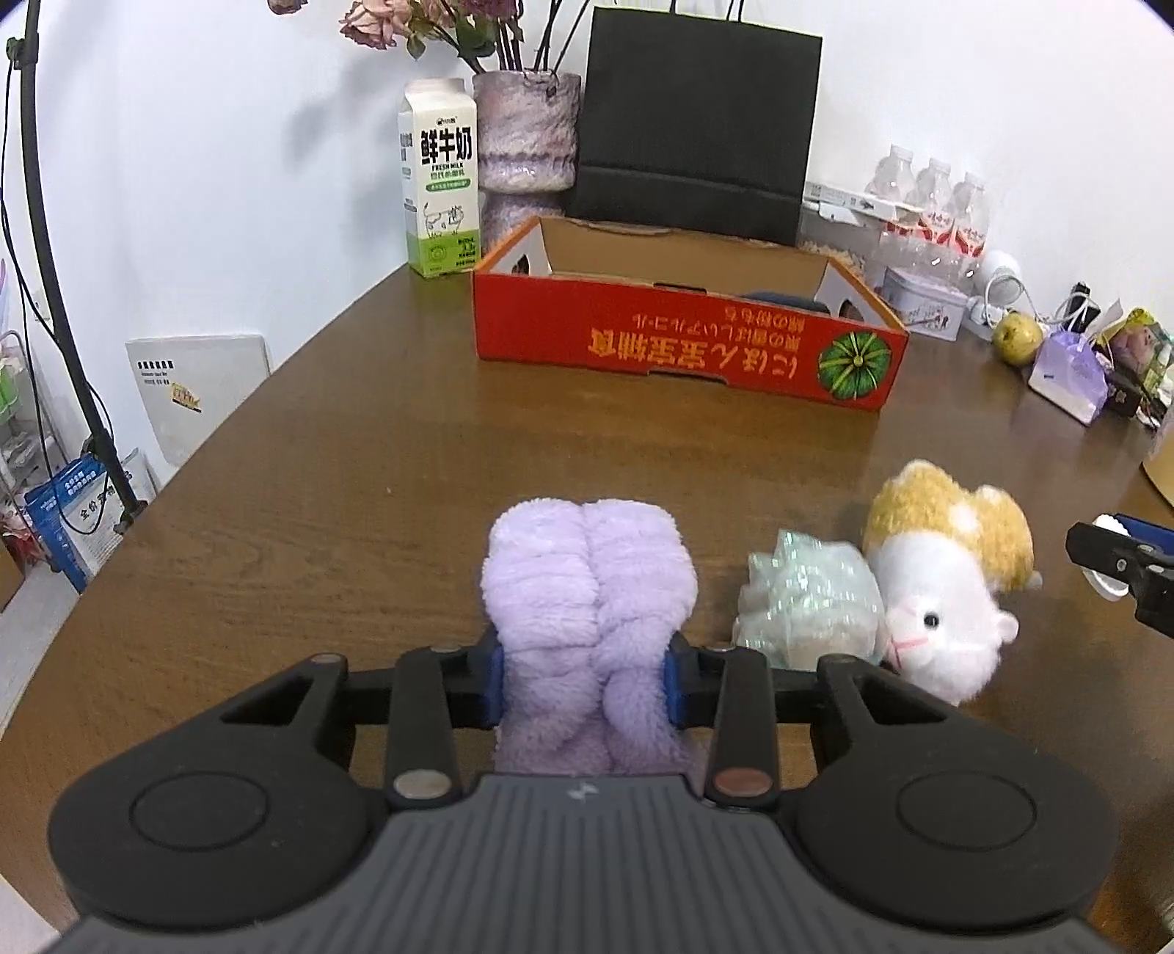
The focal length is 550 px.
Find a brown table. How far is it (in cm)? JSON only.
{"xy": [367, 456], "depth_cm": 31.1}
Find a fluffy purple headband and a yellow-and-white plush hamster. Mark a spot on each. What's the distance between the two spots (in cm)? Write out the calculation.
Fluffy purple headband: pixel (588, 588), depth ≈ 13.0 cm
Yellow-and-white plush hamster: pixel (947, 588), depth ≈ 18.6 cm
Difference across the image ≈ 14.8 cm
Depth difference = 18.6 - 13.0 = 5.6 cm
Straight-line distance = √(difference across the image² + depth difference²) = √(14.8² + 5.6²) = 15.8 cm
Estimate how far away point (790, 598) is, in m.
0.18
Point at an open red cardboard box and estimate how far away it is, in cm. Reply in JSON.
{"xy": [683, 346], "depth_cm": 38.1}
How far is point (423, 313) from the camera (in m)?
0.49
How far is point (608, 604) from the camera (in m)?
0.13
